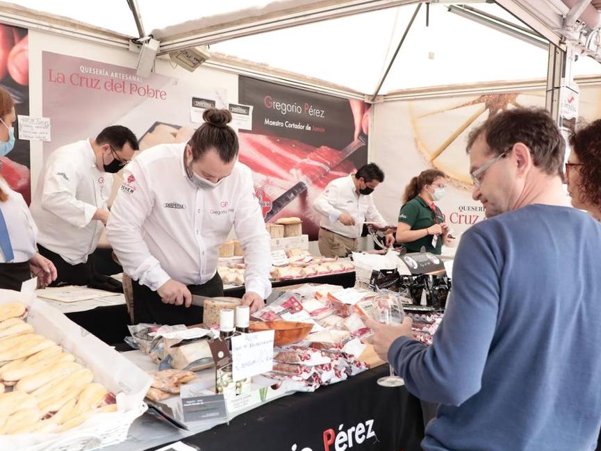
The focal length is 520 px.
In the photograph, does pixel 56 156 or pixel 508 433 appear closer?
pixel 508 433

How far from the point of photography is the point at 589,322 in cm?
107

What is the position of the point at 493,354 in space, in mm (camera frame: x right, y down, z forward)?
(410, 274, 1080)

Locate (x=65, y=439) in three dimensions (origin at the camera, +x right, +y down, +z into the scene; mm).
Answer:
(-476, 435, 1076)

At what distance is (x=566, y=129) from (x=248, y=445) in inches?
105

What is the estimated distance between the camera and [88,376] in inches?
52.9

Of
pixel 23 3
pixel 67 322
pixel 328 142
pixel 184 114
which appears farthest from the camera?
pixel 328 142

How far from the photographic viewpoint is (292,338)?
189 cm

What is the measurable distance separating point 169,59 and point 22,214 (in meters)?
3.12

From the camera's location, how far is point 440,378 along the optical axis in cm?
104

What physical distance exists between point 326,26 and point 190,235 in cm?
420

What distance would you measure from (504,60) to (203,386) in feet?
19.2

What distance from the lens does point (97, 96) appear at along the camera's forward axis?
4.59 m

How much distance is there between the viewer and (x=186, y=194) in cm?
249

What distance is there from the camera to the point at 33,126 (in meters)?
4.22

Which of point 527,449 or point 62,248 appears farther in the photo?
point 62,248

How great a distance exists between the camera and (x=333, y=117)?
6.83m

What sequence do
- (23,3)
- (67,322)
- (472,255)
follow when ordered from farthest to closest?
(23,3) > (67,322) > (472,255)

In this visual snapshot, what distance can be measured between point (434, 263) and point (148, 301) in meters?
1.54

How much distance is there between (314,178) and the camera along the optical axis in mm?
6628

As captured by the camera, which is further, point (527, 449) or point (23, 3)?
point (23, 3)

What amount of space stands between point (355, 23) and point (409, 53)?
99 centimetres

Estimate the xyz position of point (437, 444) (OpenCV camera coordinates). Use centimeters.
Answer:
(33, 52, 122)
